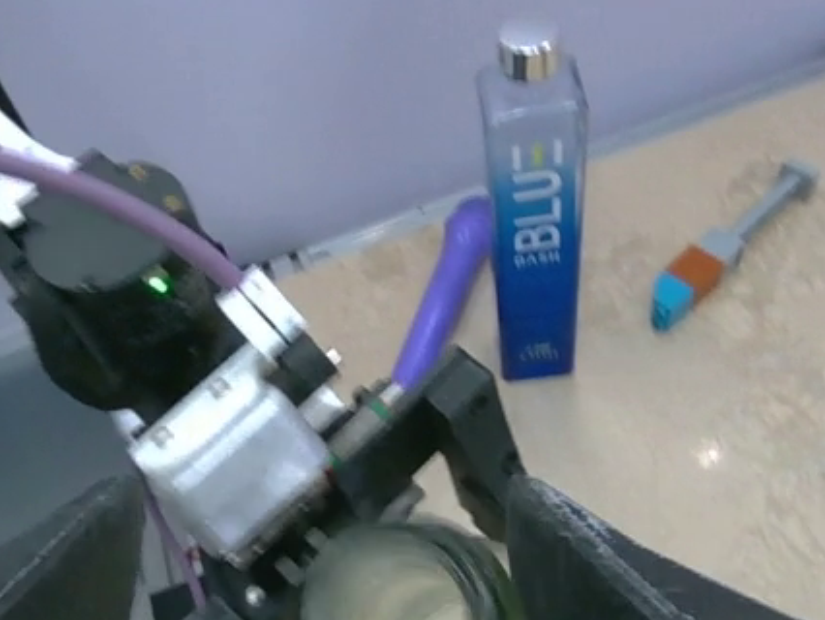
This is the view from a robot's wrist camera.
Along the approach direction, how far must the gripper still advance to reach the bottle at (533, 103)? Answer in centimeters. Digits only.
36.9
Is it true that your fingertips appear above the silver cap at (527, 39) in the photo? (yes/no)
No
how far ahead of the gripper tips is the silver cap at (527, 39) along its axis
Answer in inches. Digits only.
15.0
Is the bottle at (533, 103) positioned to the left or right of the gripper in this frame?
right
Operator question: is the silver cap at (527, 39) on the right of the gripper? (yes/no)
Yes
